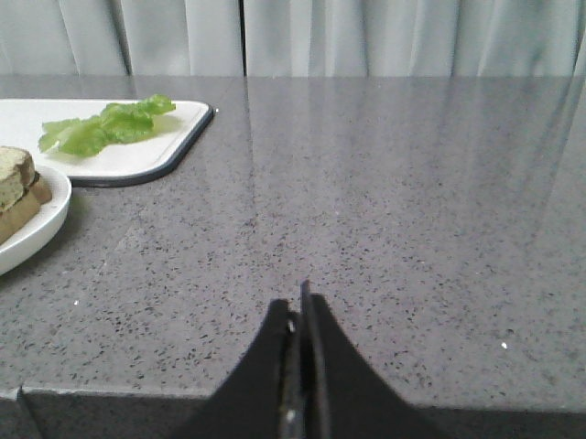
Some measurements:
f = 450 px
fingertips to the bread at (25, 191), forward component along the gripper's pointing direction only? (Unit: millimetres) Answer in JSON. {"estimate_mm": 202}
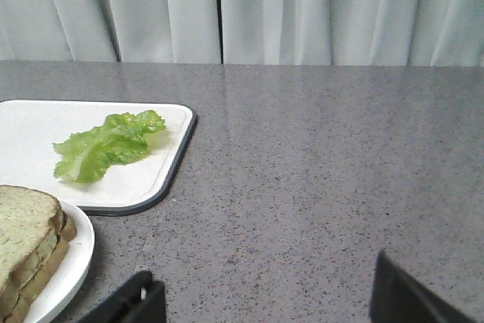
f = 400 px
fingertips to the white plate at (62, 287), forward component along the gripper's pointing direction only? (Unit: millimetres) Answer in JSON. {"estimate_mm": 182}
